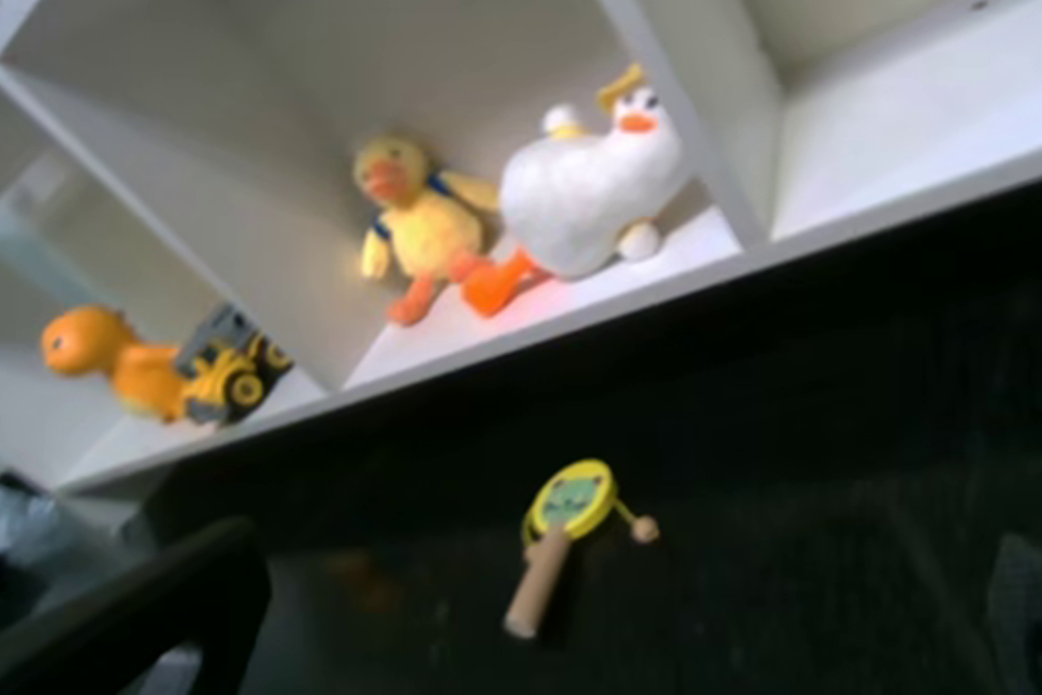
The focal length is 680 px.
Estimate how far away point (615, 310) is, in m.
0.35
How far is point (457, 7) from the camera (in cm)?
41.6
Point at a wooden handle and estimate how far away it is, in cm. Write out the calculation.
Pixel: (525, 613)
Edges: (517, 636), (558, 528)
Size in pixels = √((558 − 517)² + (636 − 528)²) = 116 px
Actual size ≈ 5.5 cm
Depth = focal length × actual size / size in pixels = 680 × 5.5 / 116 = 32.2 cm
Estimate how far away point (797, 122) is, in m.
0.38
